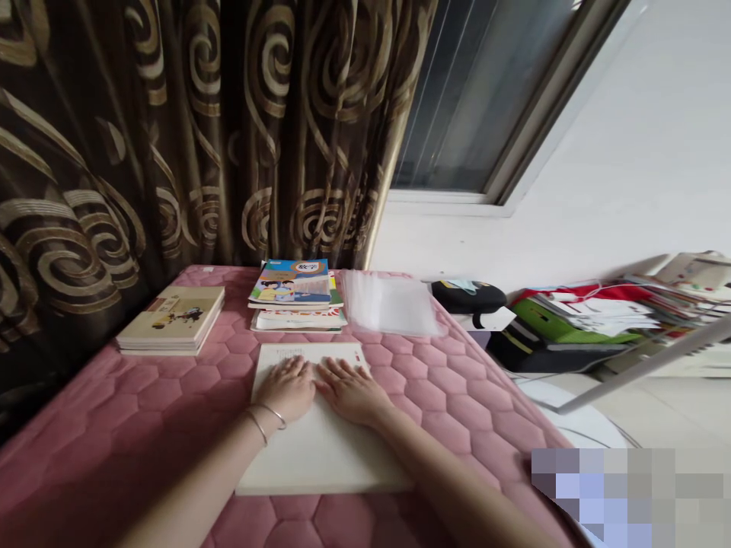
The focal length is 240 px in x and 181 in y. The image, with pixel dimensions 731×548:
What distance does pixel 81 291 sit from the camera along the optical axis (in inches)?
11.89

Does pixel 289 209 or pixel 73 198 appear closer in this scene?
pixel 73 198

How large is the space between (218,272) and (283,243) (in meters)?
0.258

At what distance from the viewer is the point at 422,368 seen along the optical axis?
1.684ft

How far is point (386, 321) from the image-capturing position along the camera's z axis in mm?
611

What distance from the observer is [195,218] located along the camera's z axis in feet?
1.988

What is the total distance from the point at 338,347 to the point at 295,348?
0.091 metres

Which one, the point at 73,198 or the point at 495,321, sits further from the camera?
the point at 495,321

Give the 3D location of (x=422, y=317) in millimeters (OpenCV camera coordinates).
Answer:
(132, 145, 651)

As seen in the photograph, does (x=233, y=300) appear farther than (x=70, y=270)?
Yes

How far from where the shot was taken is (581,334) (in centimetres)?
129.6

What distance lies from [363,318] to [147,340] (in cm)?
46.0

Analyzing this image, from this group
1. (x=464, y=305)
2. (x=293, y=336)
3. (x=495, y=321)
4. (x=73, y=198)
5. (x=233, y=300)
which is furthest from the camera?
(x=495, y=321)

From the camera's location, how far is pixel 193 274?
0.666m

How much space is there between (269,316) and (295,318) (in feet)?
0.204

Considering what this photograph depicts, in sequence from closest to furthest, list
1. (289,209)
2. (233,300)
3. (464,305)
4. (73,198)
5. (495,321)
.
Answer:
(73,198)
(233,300)
(289,209)
(464,305)
(495,321)

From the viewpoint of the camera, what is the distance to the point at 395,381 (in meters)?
0.468

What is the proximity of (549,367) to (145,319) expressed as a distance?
1.703m

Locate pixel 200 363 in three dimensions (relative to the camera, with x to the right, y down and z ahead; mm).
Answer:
(-317, 233, 403)

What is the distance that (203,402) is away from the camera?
333mm

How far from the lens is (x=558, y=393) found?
1.285 m

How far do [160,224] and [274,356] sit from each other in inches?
20.28

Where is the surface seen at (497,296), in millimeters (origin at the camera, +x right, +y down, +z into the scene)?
(513, 121, 1150)
